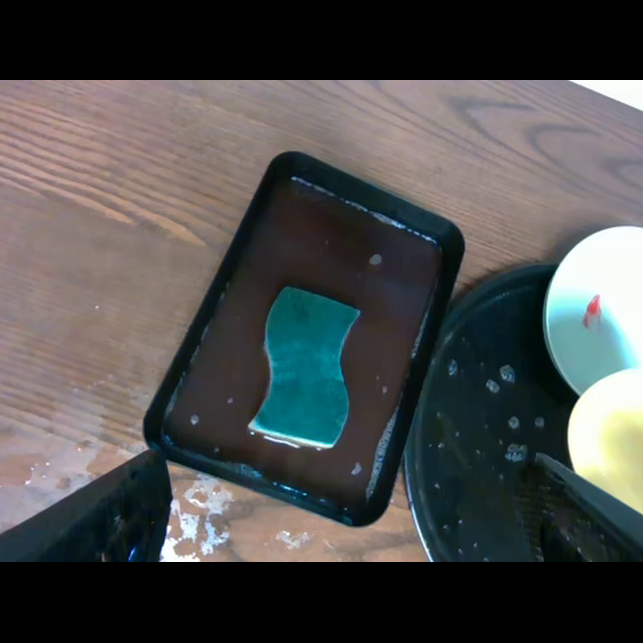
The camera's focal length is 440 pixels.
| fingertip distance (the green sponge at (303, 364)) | 26.1 cm |
